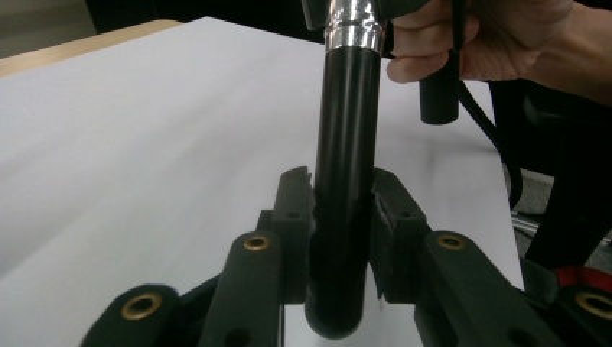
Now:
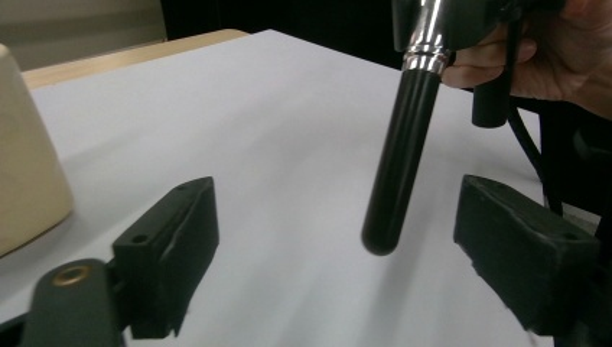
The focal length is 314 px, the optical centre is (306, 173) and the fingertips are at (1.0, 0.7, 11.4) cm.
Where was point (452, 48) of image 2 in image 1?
[386, 15]
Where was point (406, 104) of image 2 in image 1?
[339, 91]
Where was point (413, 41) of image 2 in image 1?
[333, 11]
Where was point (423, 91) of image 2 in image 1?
[361, 72]
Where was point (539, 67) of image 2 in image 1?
[491, 47]
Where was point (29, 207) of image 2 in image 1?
out of view
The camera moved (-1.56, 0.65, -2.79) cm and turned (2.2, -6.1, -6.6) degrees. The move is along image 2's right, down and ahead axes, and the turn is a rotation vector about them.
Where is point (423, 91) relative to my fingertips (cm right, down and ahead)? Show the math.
Same point in image 1: (361, 72)
Lens distortion: small, but there's too little parallax to triangulate reliably
Depth by eye ≈ 12.5 cm
Right of the camera = (x − centre x) × depth ÷ focal length = (423 − 306) × 12.5 ÷ 314 = 4.7 cm
Down from the camera = (y − centre y) × depth ÷ focal length = (91 − 173) × 12.5 ÷ 314 = -3.3 cm
From the fingertips = (right, down, depth) − fingertips = (4.7, -3.3, 12.5) − (1.0, 0.7, 11.4) = (3.7, -4.0, 1.1) cm
Between the fingers? no
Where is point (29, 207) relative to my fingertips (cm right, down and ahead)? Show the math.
Same point in image 1: out of view, so can't triangulate
Depth by eye ≈ 17.7 cm
Right of the camera ≈ -15.8 cm
Down from the camera ≈ 1.9 cm
From the fingertips = (right, down, depth) − fingertips = (-15.8, 1.9, 17.7) − (1.0, 0.7, 11.4) = (-16.8, 1.2, 6.3) cm
Between the fingers? no
